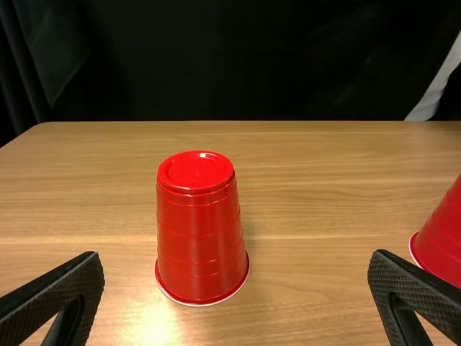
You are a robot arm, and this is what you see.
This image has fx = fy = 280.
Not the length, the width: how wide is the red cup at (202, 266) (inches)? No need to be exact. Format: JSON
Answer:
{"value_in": 3}
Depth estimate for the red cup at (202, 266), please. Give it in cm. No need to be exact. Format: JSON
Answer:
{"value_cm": 23}
